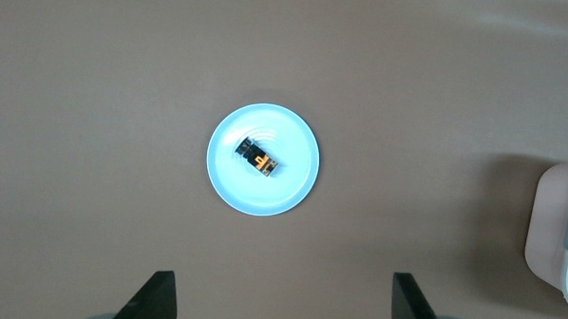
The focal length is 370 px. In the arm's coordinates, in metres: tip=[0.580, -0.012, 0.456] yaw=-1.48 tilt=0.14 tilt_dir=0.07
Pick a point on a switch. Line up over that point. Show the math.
Switch: at (258, 159)
Where the gripper would land: (301, 206)
Gap right in the picture ≈ -0.066 m
Gap up in the picture ≈ 0.080 m
Picture right, in the arm's axes = (cos(yaw), sin(yaw)) = (cos(-1.48), sin(-1.48)) = (0.091, -0.996)
Picture up, in the arm's axes = (-sin(yaw), cos(yaw)) = (0.996, 0.091)
Move = gap right × picture right + gap up × picture up = -0.066 × (0.091, -0.996) + 0.080 × (0.996, 0.091) = (0.074, 0.073) m
Goal = tip + move = (0.580, -0.012) + (0.074, 0.073) = (0.654, 0.061) m
Distance to move = √(0.074² + 0.073²) = 0.104 m
Lined up before the move (within 0.02 m)? 0.104 ≥ 0.02, so no
